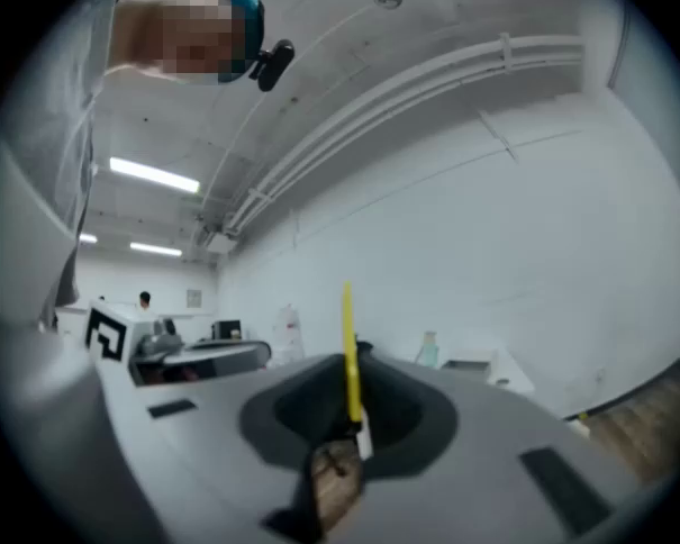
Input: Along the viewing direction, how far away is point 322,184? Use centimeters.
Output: 201.6 cm
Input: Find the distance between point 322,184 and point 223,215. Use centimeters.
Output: 221.9 cm
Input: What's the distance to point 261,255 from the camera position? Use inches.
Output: 108.8 in
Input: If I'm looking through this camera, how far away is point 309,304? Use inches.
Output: 72.8 in
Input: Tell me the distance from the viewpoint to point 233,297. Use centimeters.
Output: 353.1 cm
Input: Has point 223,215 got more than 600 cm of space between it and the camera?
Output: no
